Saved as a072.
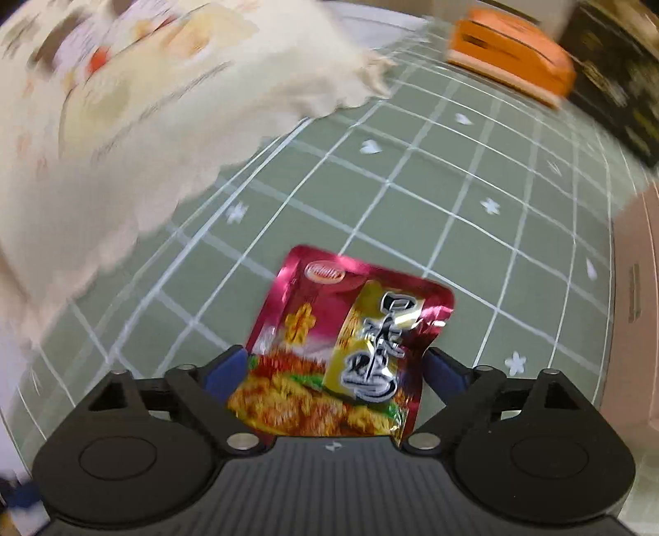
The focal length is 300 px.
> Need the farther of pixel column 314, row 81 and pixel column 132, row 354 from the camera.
pixel column 314, row 81
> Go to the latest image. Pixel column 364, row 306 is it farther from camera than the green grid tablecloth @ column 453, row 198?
no
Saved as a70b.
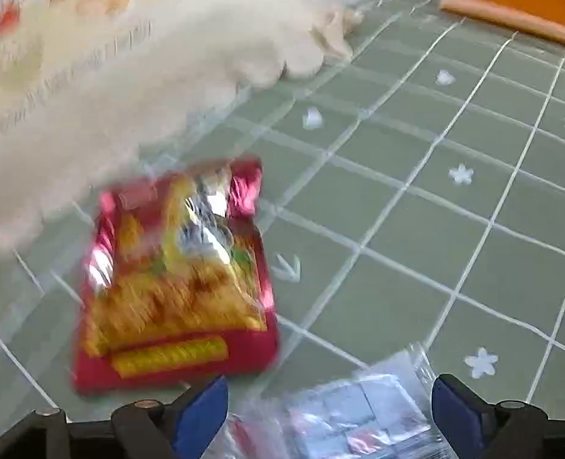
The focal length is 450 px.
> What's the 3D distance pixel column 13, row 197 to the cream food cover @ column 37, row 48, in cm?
Approximately 10.0 centimetres.
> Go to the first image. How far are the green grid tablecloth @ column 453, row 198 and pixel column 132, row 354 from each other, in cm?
I get 21.7 centimetres.
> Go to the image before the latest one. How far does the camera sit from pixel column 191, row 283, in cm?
I'd estimate 14.9 centimetres.
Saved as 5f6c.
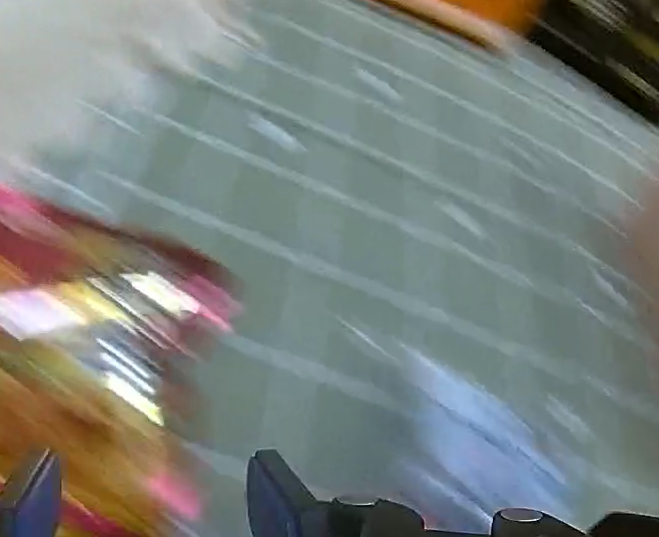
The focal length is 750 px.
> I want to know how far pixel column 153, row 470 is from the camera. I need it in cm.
The camera is 19.3 centimetres from pixel column 153, row 470.
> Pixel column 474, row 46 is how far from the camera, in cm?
Roughly 53.4 centimetres.
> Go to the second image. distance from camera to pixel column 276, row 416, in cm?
Estimated at 15.2 centimetres.
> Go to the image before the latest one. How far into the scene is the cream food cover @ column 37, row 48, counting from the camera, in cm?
The depth is 24.0 centimetres.
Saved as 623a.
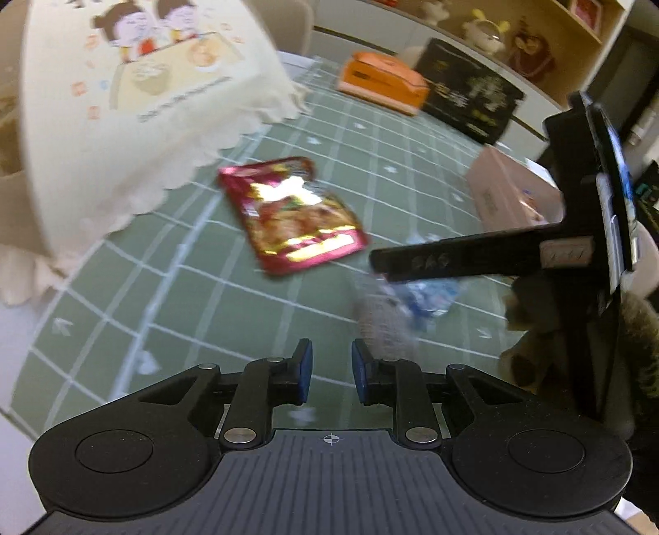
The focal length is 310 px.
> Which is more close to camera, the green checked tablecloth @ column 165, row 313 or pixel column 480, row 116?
Looks like the green checked tablecloth @ column 165, row 313.
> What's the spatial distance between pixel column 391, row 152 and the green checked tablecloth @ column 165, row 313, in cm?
Roughly 34.2 centimetres.
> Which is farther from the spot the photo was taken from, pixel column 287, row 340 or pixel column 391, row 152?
Pixel column 391, row 152, it's more distant.
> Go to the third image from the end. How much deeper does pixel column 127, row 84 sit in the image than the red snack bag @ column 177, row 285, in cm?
My estimate is 8.6 centimetres.
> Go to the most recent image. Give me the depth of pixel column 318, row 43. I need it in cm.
The camera is 104.8 centimetres from pixel column 318, row 43.
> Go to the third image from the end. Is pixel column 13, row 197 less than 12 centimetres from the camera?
no
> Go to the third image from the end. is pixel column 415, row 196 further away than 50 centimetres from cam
no
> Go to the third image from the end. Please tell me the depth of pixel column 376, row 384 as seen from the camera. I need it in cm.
Close to 15.6 centimetres.
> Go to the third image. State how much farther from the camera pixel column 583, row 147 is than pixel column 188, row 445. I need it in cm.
I'd say 28.5 centimetres.
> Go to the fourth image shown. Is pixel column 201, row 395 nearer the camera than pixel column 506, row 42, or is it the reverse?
That would be pixel column 201, row 395.
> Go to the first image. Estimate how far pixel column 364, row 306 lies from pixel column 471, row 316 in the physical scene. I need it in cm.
roughly 6.1 centimetres
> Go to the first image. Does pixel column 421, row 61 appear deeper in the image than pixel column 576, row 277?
yes
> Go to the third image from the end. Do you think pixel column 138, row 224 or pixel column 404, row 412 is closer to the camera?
pixel column 404, row 412
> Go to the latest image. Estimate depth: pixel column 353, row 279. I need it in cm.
The camera is 24.5 centimetres from pixel column 353, row 279.
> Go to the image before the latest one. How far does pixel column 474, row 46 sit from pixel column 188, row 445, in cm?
~41.2 centimetres
